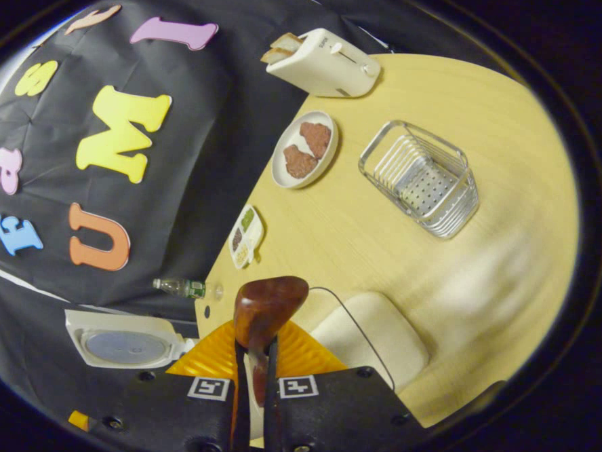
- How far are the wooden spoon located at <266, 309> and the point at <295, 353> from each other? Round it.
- The straight-line distance between the wooden spoon located at <266, 309> and the point at <295, 353> is 4 centimetres.
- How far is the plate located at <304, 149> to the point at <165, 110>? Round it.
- The distance from the plate located at <304, 149> to the point at <165, 110> is 47 centimetres.
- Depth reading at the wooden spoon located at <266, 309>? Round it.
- The camera is separated from the wooden spoon located at <266, 309> by 8 centimetres.
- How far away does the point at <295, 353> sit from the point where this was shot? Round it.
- The point at <295, 353> appears at a camera distance of 9 centimetres.
